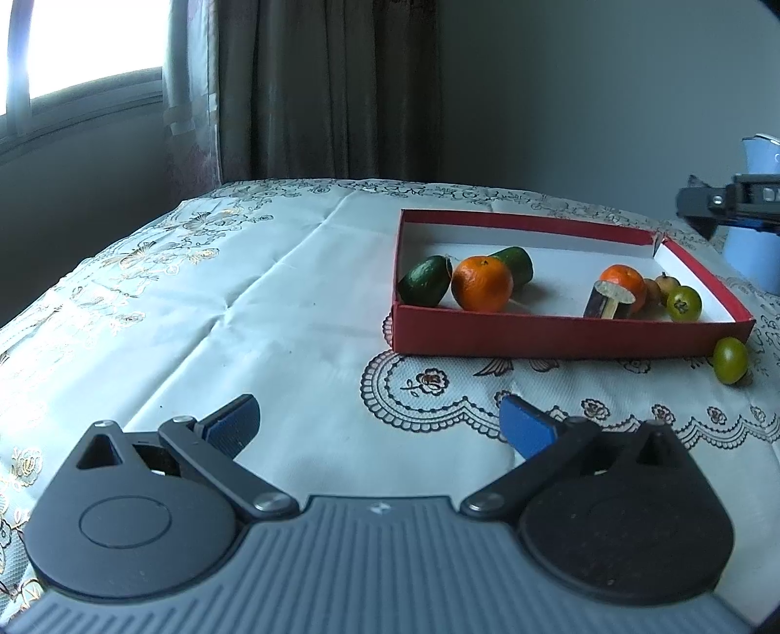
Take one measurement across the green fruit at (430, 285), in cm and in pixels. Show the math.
Physical size: about 2.8 cm
Edge pixels: (413, 267), (442, 297)
Size in pixels = sqrt((442 - 413)^2 + (297 - 267)^2) = 42 px
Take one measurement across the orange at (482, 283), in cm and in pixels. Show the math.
Physical size: about 4.3 cm
Edge pixels: (451, 280), (512, 286)
Size in pixels = sqrt((512 - 451)^2 + (286 - 280)^2) = 61 px
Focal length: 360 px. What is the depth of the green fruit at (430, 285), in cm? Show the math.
Depth = focal length * physical size / size in pixels = 360 * 2.8 / 42 = 24.0 cm
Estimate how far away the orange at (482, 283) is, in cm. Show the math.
Depth = focal length * physical size / size in pixels = 360 * 4.3 / 61 = 25.4 cm
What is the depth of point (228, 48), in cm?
52.5
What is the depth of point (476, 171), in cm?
118.6
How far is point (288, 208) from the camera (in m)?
0.46
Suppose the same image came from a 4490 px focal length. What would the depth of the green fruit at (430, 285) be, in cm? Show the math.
Depth = focal length * physical size / size in pixels = 4490 * 2.8 / 42 = 299.3 cm
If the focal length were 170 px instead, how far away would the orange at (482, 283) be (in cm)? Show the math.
Depth = focal length * physical size / size in pixels = 170 * 4.3 / 61 = 12.0 cm
